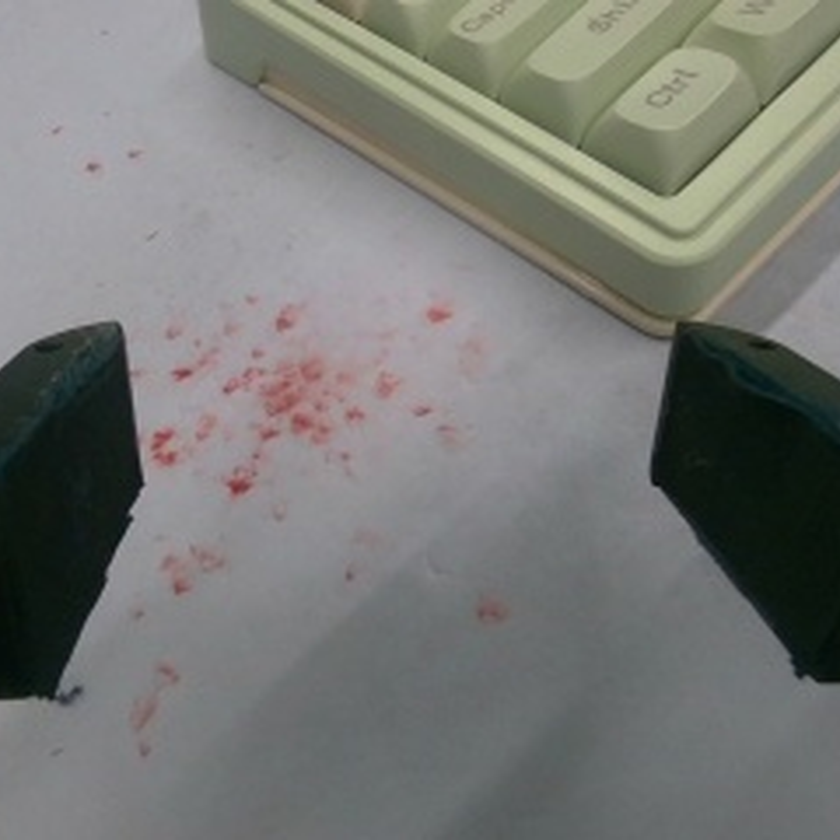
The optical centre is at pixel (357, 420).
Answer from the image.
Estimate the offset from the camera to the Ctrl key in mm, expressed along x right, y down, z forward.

(51, -49, 117)

